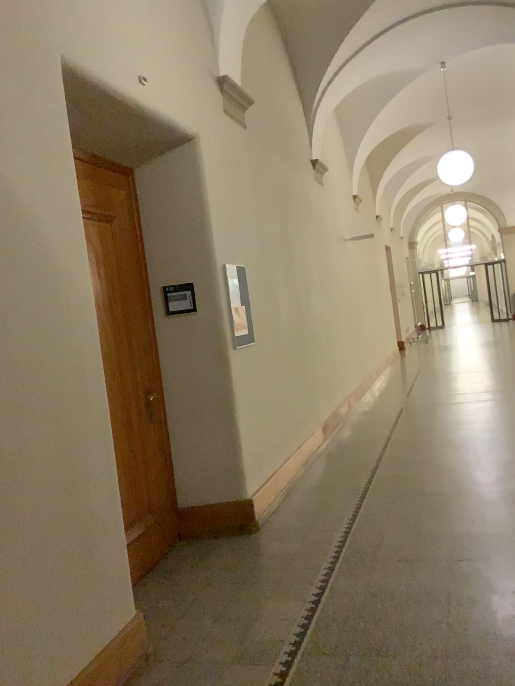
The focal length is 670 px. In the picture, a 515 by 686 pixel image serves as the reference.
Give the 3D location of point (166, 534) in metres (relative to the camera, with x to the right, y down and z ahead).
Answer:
(-0.60, 1.25, 4.41)

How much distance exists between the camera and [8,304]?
2344 mm

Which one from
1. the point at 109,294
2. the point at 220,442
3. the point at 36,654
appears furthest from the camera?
the point at 220,442

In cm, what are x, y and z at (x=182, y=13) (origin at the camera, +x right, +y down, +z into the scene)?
(-50, -218, 437)

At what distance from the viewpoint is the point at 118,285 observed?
418 centimetres

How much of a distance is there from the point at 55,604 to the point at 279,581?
1527 millimetres

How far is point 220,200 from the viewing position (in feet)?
15.4

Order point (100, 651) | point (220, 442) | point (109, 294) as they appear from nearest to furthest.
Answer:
point (100, 651), point (109, 294), point (220, 442)

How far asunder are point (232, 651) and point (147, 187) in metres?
2.85

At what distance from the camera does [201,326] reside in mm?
4514

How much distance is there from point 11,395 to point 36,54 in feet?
4.59

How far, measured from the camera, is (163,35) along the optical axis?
4.02 metres

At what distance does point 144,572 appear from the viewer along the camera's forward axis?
395cm

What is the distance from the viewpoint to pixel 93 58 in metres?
3.17

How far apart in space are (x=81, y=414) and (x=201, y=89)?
9.18 feet

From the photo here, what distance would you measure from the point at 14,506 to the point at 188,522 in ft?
7.88

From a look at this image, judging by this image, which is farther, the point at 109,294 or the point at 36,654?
the point at 109,294

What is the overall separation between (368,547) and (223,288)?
1902 millimetres

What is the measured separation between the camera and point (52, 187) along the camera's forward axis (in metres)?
2.68

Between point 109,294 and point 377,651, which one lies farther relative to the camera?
point 109,294

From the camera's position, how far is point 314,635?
119 inches

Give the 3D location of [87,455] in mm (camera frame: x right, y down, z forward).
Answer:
(-694, 460, 2745)
